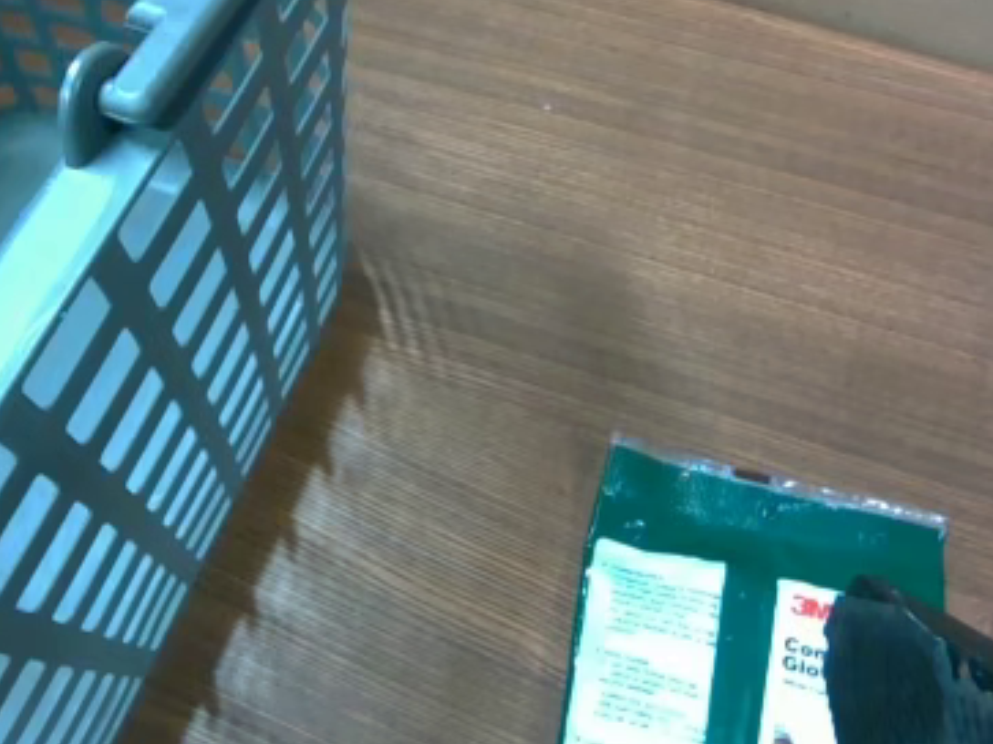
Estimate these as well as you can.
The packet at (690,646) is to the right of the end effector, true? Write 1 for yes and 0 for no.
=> 1
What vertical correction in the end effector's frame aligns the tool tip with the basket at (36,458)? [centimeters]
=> down by 3.3
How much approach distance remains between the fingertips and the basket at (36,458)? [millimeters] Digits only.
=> 79
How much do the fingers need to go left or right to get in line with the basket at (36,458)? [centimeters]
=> left by 6.6
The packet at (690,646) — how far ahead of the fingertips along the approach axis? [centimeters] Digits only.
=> 18.5
